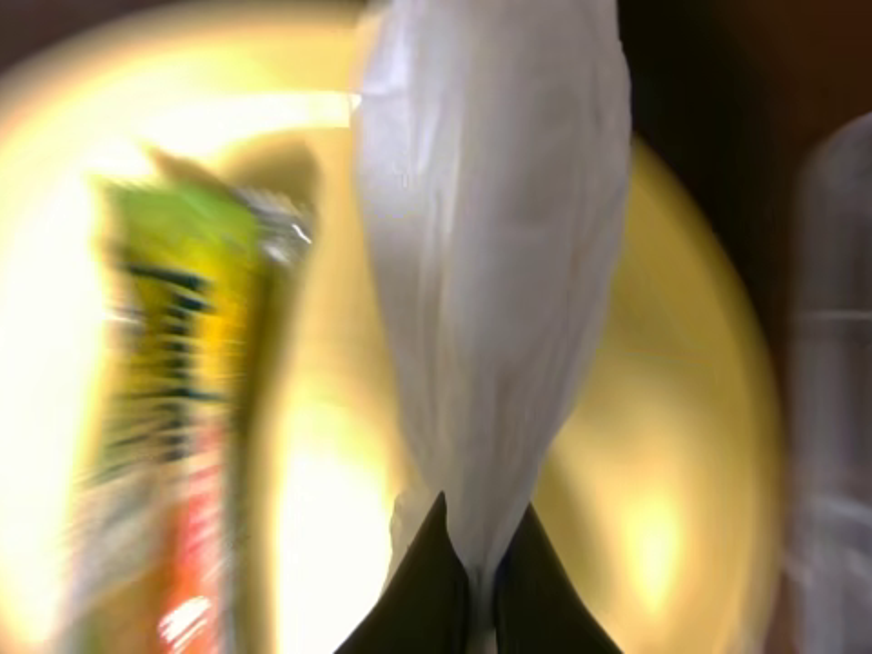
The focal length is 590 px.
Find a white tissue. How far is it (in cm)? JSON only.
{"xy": [493, 109], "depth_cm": 12.7}
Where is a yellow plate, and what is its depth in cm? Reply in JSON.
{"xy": [195, 79], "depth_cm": 12.7}
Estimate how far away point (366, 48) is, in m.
0.130
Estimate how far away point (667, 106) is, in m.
0.141
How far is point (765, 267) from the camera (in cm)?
14.2
